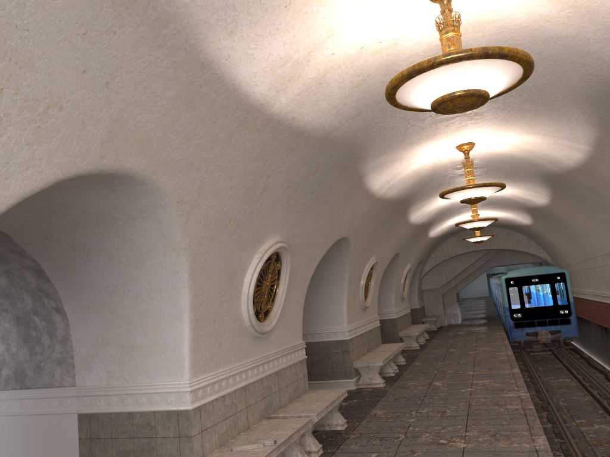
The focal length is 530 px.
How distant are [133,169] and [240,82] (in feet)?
3.35

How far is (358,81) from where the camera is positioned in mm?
4993

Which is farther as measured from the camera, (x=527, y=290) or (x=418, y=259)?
(x=418, y=259)

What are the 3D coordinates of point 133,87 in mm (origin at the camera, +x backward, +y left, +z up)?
(-3188, 1037, 854)

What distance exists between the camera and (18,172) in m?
2.83

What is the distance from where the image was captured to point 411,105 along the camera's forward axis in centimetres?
389

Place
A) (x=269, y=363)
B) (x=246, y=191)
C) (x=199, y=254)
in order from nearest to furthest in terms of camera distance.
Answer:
(x=199, y=254)
(x=246, y=191)
(x=269, y=363)

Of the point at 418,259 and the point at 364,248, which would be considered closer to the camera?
the point at 364,248

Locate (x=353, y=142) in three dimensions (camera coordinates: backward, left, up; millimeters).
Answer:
(-6355, -584, 1035)

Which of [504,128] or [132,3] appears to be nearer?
[132,3]

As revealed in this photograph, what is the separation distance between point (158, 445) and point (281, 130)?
10.4 ft

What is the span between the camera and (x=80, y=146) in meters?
3.12

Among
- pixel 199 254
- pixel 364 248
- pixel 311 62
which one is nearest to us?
pixel 311 62

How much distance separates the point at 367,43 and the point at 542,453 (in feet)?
15.0

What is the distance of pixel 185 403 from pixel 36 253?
1.98m

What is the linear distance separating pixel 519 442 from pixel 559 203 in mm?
7352

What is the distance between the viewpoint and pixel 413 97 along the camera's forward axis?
3.70 metres

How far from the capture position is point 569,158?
27.1 ft

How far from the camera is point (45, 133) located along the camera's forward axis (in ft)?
9.41

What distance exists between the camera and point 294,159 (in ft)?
18.4

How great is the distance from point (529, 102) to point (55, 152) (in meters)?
5.38

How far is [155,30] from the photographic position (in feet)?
9.84

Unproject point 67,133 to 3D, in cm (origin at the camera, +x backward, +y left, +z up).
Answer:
(-299, 135, 54)
